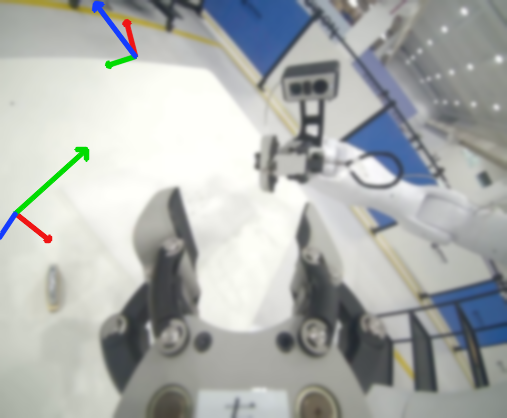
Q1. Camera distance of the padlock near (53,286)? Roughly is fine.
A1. 16 cm

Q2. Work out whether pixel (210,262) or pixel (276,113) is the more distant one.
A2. Pixel (276,113)

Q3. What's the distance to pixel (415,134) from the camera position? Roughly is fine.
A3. 246 cm

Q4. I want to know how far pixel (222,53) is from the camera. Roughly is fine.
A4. 264 cm

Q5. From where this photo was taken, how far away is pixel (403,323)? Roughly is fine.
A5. 256 cm

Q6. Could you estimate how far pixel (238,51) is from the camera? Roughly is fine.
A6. 292 cm

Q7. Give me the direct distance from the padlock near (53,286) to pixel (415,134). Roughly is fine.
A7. 339 cm

